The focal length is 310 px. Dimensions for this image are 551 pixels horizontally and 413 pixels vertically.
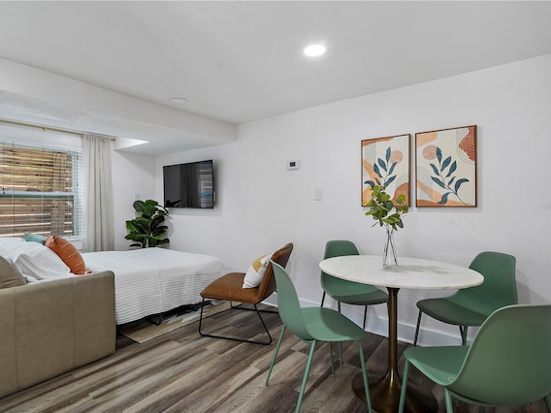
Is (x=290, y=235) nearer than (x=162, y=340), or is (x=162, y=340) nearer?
(x=162, y=340)

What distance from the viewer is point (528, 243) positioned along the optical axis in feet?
7.70

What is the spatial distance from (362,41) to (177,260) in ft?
9.34

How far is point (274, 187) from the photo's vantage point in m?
3.75

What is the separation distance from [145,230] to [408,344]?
3.94 m

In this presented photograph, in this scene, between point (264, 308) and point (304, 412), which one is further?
point (264, 308)

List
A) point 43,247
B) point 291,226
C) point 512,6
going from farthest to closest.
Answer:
1. point 291,226
2. point 43,247
3. point 512,6

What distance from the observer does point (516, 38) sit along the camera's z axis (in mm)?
2054

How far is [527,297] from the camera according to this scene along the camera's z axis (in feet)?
7.74

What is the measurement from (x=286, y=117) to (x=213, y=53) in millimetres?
1550

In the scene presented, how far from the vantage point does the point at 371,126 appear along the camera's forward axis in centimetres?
305

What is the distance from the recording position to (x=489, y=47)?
7.11 ft

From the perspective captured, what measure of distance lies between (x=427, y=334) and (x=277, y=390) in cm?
145

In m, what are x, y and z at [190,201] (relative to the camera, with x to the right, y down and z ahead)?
(-1.26, -0.08, 4.55)

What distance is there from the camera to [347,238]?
3.17 m

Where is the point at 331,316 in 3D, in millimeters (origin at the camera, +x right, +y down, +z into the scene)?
(364, 722, 2047)

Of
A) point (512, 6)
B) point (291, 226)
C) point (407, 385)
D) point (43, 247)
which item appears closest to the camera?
point (512, 6)

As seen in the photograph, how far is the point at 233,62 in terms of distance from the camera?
7.63ft

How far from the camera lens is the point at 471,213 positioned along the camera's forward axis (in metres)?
2.56

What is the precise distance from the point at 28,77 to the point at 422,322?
378 centimetres

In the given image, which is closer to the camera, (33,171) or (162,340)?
(162,340)

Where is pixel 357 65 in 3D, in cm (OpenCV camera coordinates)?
(63, -109, 241)

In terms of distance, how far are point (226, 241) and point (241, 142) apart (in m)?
1.38
